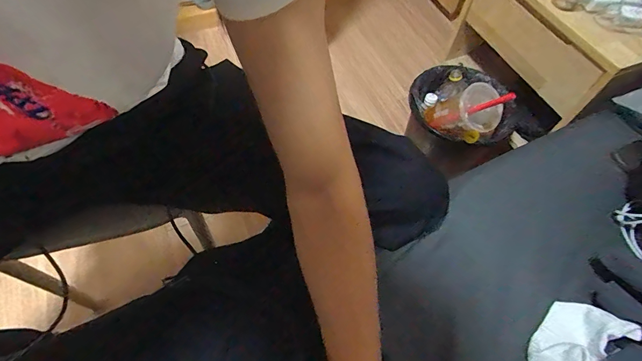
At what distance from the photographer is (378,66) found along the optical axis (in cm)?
132.2

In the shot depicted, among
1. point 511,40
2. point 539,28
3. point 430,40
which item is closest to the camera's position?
point 539,28

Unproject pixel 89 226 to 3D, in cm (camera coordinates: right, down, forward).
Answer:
(-32.7, 6.5, 50.5)

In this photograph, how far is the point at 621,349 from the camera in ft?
1.407

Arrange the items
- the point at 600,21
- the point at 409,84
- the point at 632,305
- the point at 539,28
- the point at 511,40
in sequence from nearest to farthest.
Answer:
the point at 632,305
the point at 600,21
the point at 539,28
the point at 511,40
the point at 409,84

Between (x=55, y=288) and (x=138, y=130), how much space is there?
15.54 inches

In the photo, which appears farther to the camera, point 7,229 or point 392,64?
point 392,64

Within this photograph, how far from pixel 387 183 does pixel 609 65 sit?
0.576 meters

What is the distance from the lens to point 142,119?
515 mm

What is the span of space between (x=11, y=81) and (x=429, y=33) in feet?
4.739

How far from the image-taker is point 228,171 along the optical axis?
0.540m

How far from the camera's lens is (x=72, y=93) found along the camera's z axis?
9.08 inches

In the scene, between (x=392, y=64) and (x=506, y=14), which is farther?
(x=392, y=64)

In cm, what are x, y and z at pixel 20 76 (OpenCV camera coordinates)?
(-17.5, -6.1, 20.9)

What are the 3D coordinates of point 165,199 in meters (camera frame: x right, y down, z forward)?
(-0.234, 0.028, 0.537)

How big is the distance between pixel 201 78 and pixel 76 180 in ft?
0.730

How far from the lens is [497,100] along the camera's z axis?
0.686 meters

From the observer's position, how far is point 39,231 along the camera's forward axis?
47.1 cm

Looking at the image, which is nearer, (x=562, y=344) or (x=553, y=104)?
(x=562, y=344)

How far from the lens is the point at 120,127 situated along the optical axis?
0.509 m

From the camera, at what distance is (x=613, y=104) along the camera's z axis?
0.693 metres

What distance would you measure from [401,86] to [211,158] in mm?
898

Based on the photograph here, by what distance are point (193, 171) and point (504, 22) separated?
80.4 centimetres
